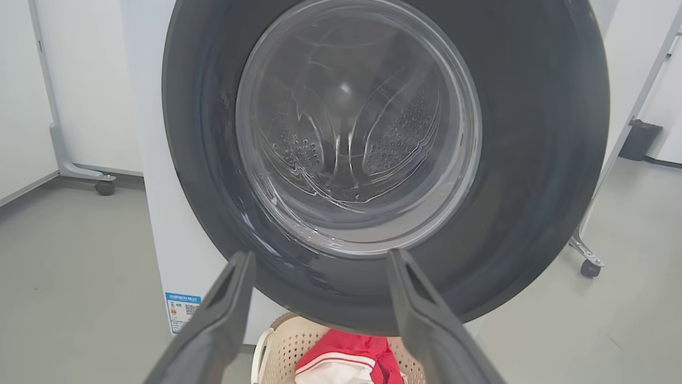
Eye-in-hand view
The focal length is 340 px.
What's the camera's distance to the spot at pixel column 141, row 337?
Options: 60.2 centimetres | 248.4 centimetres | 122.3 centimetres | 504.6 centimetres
60.2 centimetres
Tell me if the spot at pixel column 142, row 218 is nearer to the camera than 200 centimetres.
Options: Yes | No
Yes
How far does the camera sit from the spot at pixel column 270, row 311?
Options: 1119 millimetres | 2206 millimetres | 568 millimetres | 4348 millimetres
568 millimetres
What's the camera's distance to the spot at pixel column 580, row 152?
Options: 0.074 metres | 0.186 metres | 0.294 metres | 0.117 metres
0.294 metres
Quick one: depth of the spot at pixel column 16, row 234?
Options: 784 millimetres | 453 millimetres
784 millimetres
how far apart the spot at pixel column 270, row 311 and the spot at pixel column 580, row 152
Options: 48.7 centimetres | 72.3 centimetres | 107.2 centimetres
48.7 centimetres
